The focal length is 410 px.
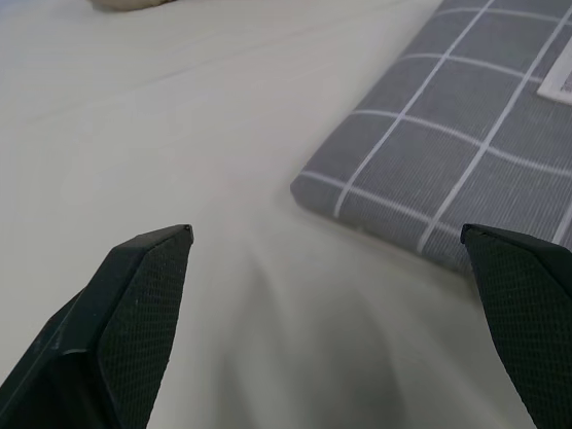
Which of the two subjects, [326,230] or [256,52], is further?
[256,52]

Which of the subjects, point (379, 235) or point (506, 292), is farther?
point (379, 235)

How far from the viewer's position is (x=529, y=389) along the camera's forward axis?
75 millimetres

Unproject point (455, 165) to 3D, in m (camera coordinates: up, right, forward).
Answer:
(0.018, 0.061, 0.146)

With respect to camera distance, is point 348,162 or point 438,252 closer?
point 438,252

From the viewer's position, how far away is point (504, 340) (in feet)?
0.278

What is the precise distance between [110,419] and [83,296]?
19 millimetres

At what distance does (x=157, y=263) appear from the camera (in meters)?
0.081

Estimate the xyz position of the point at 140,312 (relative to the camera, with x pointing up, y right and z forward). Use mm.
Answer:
(-17, -25, 71)

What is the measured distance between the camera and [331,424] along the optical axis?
120 millimetres

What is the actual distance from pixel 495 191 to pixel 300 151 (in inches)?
3.59

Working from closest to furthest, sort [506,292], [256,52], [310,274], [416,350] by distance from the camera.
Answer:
[506,292] → [416,350] → [310,274] → [256,52]

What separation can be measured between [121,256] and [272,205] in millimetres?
108

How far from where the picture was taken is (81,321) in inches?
2.42

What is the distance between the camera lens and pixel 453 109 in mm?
166

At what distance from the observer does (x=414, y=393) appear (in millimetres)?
119

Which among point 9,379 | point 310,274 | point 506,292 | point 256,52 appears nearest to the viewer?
point 9,379

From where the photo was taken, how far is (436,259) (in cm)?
13.6

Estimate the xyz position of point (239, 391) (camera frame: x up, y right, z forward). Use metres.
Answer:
(-0.057, -0.015, 0.131)

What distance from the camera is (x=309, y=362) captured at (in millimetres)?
133

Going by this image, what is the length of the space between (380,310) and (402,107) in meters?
0.087

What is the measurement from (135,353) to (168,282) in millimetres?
20
